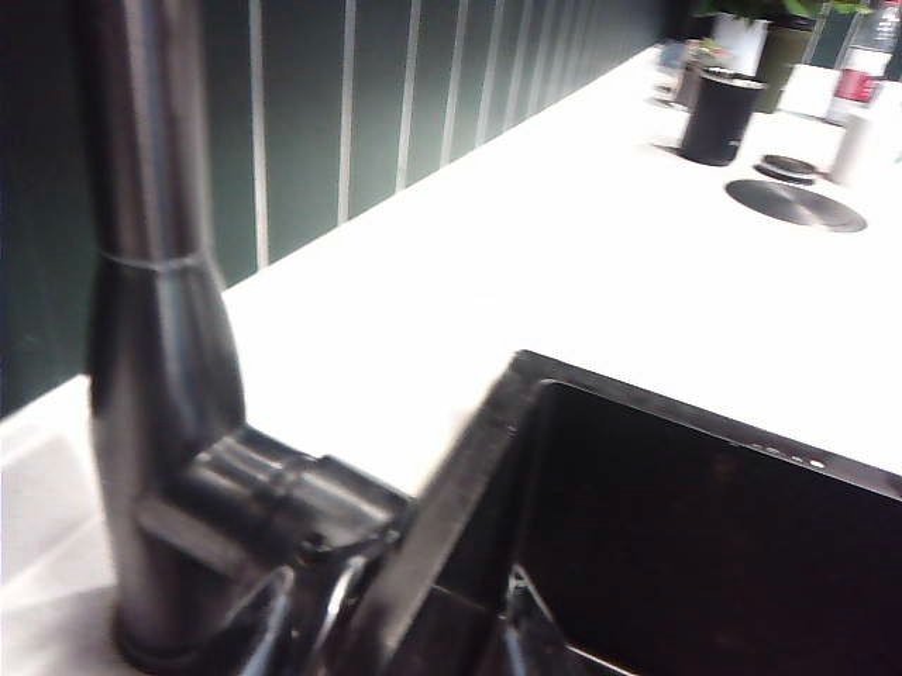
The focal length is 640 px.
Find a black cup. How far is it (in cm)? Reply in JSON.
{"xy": [719, 116], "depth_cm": 82.3}
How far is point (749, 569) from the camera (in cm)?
38.4
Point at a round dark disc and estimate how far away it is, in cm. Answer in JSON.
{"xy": [799, 202], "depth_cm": 76.7}
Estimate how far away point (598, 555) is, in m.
0.419
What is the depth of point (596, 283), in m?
0.509
